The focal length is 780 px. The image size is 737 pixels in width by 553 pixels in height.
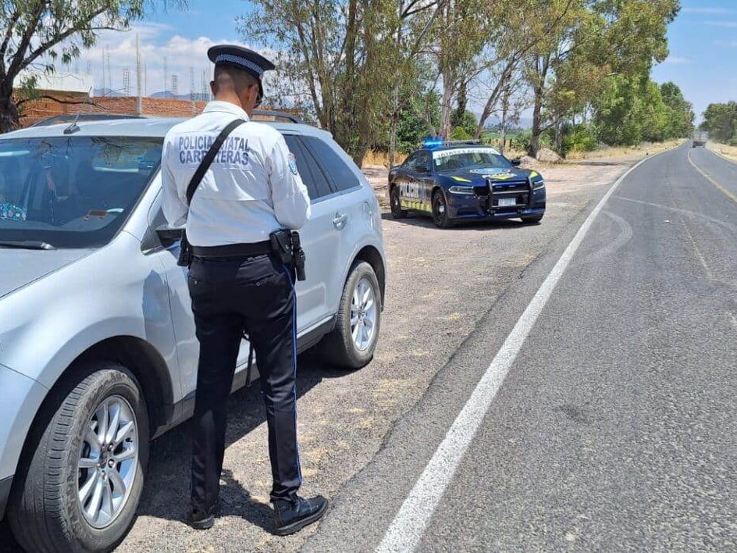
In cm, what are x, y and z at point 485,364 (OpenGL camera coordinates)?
(83, -63, -574)

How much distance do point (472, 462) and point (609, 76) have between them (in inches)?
2090

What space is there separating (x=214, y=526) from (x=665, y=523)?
6.38 ft

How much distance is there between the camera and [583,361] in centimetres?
587

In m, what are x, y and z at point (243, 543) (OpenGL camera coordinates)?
(-0.52, -1.12, -3.24)

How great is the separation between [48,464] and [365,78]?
51.2ft

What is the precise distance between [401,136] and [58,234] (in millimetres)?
42372

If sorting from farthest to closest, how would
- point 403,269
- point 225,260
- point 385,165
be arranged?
point 385,165, point 403,269, point 225,260

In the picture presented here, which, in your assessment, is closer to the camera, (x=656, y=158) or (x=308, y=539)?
(x=308, y=539)

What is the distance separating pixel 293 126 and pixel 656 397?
292cm

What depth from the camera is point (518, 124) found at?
43.2 m

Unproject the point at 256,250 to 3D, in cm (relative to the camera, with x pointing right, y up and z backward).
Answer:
(-46, 11, -317)

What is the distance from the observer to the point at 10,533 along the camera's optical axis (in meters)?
3.11

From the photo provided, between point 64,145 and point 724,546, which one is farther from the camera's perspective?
point 64,145

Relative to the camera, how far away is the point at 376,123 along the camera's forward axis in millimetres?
18441

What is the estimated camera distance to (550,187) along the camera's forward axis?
28.4 metres

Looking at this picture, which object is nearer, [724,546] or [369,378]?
[724,546]

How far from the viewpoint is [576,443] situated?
4357 mm

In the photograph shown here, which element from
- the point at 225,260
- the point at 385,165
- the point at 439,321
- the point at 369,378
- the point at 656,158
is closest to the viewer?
the point at 225,260

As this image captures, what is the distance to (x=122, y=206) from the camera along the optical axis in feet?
11.7

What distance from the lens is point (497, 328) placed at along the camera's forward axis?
682cm

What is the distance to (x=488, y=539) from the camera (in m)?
3.32

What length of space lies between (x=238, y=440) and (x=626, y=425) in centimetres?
222
